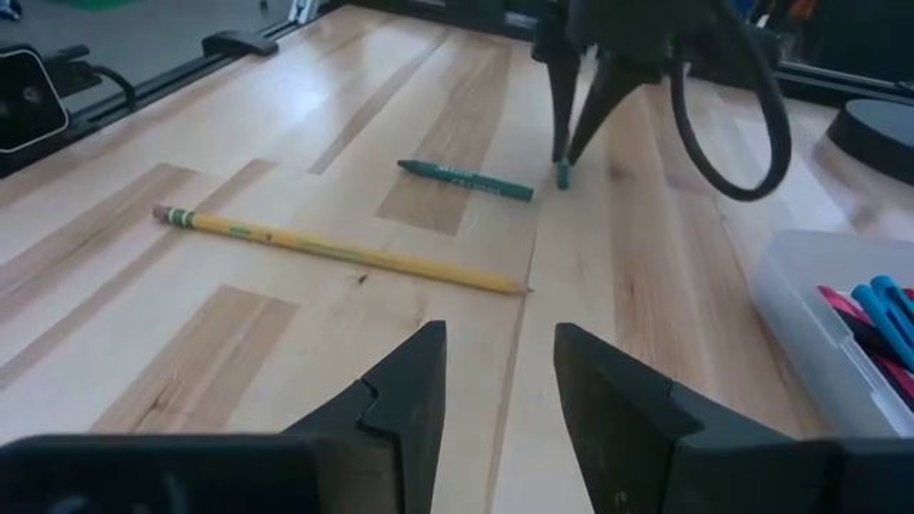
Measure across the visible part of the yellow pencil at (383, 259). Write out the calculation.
Real size: about 18.9 cm
Opposite edges: (153, 211), (528, 289)
Size in the image = sqrt((528 - 153)^2 + (289 - 211)^2) = 383 px
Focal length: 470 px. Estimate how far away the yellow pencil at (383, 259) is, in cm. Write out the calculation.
Depth = focal length * real size / size in the image = 470 * 18.9 / 383 = 23.2 cm
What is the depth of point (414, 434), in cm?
6.7
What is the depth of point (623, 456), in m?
0.07
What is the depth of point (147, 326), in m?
0.18
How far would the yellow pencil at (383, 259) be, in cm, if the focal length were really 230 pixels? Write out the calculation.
Depth = focal length * real size / size in the image = 230 * 18.9 / 383 = 11.3 cm
